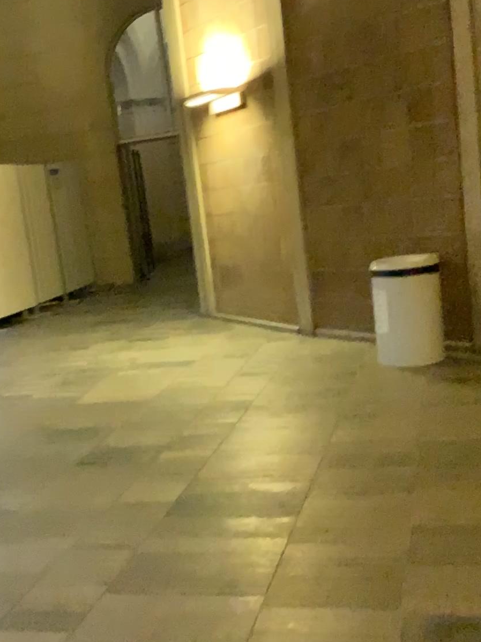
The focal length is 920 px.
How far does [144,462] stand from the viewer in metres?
4.81

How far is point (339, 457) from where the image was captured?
4.58 meters

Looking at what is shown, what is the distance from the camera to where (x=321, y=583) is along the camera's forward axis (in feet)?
10.5

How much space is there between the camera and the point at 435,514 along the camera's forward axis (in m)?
3.75

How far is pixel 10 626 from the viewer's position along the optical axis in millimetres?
3073

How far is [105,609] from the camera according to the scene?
10.3ft

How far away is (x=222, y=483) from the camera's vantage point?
4369 millimetres

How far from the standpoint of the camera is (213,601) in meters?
3.14
